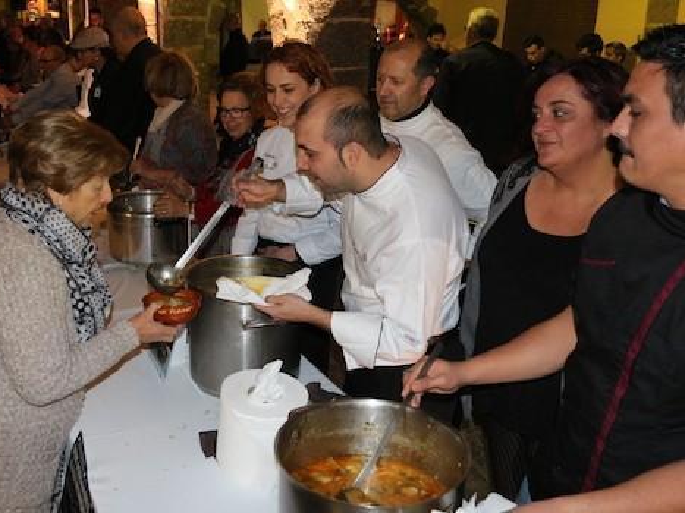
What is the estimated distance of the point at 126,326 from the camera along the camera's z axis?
1.79m

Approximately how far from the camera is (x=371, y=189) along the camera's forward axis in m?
2.02

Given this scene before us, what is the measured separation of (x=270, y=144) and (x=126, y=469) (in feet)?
5.54

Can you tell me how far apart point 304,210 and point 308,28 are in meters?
2.74

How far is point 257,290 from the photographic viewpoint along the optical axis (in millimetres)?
2029

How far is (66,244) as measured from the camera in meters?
1.73

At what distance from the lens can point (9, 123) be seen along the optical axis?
5.79m

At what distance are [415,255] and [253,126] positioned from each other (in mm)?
1841

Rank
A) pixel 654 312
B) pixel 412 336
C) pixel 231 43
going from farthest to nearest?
pixel 231 43 > pixel 412 336 > pixel 654 312

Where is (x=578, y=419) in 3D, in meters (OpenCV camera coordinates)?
(0.50, 0.35, 1.57)

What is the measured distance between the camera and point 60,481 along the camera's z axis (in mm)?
1962

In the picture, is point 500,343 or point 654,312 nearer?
point 654,312

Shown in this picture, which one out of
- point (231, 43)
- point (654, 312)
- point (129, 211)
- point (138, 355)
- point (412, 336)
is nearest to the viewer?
point (654, 312)

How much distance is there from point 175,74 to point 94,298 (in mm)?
2370

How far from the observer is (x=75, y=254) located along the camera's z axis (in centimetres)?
177

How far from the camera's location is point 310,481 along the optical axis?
1464 mm

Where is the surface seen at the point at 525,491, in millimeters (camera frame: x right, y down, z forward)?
(538, 695, 2149)

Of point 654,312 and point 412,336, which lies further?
point 412,336

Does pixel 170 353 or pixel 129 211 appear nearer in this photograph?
pixel 170 353

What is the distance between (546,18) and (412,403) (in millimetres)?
11633

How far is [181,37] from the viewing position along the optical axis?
8.77 m

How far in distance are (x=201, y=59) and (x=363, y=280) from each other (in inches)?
312

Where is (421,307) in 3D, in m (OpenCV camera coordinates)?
(0.21, 0.13, 1.92)
